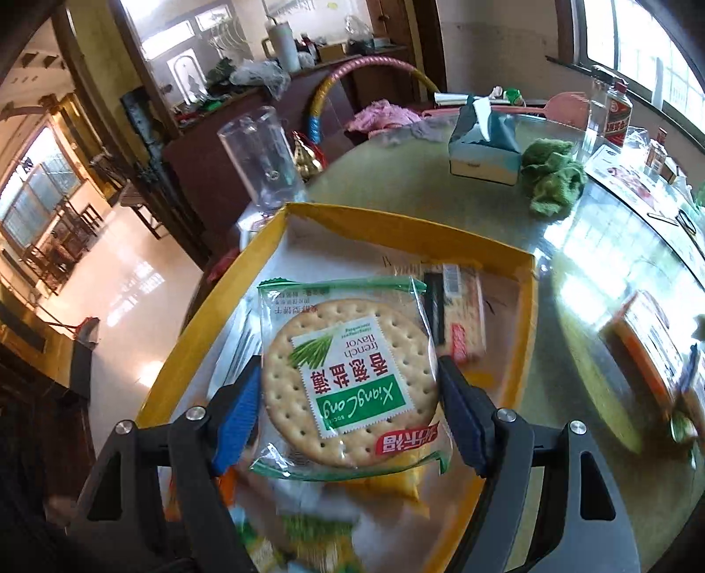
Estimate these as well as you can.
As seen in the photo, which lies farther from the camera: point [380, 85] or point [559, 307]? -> point [380, 85]
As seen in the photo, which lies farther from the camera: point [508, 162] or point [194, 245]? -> point [194, 245]
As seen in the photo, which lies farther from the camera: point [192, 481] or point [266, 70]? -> point [266, 70]
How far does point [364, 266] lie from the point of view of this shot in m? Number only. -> 0.235
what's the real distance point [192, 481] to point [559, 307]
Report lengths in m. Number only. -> 0.267
